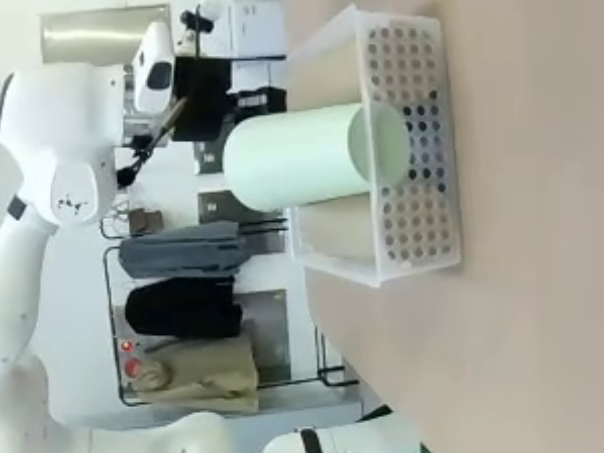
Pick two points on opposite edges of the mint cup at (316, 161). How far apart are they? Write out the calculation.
Actual size ~ 7.2 cm
Opposite edges: (308, 109), (322, 201)
Apparent size = sqrt((322 - 308)**2 + (201 - 109)**2) = 93 px
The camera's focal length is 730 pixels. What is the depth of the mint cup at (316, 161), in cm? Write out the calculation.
Depth = focal length * actual size / apparent size = 730 * 7.2 / 93 = 56.5 cm
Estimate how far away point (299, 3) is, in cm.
101.6
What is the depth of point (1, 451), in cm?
89.7
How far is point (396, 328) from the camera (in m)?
0.747
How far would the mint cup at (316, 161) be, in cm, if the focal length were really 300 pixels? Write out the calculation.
Depth = focal length * actual size / apparent size = 300 * 7.2 / 93 = 23.2 cm
